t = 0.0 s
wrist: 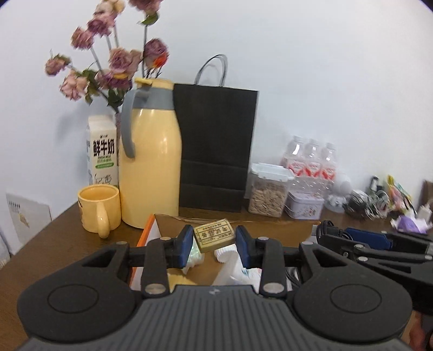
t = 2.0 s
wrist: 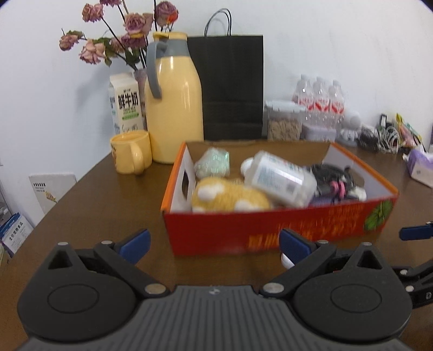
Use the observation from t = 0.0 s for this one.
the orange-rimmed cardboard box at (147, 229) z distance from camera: 288 mm
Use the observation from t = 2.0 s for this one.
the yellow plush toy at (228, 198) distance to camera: 232 mm
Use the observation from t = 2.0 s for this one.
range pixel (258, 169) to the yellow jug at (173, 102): 274 mm
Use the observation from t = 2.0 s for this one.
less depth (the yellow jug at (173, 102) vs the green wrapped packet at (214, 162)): The green wrapped packet
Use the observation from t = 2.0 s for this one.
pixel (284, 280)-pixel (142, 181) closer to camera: Pixel (284, 280)
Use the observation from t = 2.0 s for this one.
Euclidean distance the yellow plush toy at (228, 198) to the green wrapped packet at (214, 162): 128 mm
